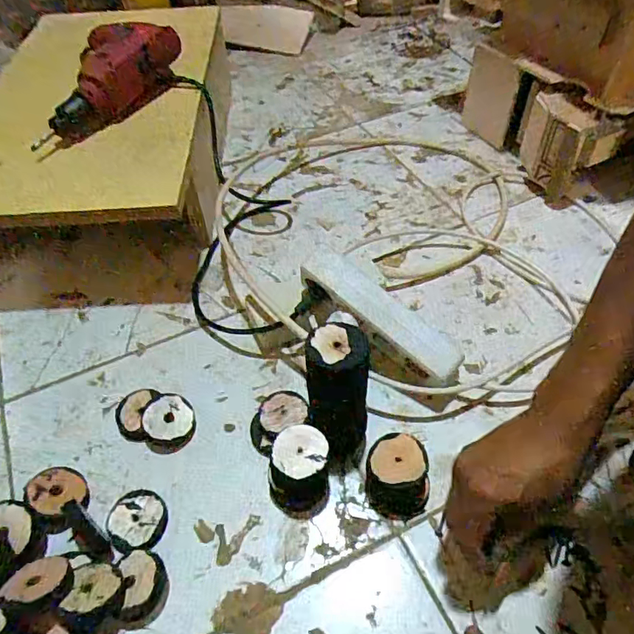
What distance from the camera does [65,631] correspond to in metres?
0.385

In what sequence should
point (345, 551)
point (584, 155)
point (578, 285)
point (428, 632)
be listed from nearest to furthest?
point (428, 632) < point (345, 551) < point (578, 285) < point (584, 155)

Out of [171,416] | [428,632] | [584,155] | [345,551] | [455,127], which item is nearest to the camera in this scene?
[428,632]

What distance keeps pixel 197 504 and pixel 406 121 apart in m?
0.687

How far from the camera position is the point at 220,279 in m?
0.636

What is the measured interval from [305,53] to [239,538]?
0.907m

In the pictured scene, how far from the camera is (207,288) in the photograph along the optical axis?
624mm

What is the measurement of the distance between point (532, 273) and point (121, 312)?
49.9 centimetres

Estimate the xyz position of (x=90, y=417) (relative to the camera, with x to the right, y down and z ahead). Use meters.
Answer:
(-0.234, 0.104, 0.525)

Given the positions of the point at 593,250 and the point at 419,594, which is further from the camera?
the point at 593,250

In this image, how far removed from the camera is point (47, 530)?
0.427m

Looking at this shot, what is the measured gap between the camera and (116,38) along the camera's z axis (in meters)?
0.593

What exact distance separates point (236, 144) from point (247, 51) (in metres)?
0.310

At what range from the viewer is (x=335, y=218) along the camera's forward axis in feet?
2.329

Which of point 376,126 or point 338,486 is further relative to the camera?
point 376,126

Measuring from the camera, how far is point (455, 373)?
50.7 cm

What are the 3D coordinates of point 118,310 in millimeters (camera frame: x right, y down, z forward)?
(-238, -8, 610)

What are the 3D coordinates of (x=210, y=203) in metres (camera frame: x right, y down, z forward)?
(-0.137, -0.146, 0.655)

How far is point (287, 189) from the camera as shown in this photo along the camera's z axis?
2.466 feet

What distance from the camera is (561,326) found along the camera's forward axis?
564mm

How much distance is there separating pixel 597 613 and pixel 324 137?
715 mm

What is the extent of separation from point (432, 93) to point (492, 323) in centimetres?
51.6
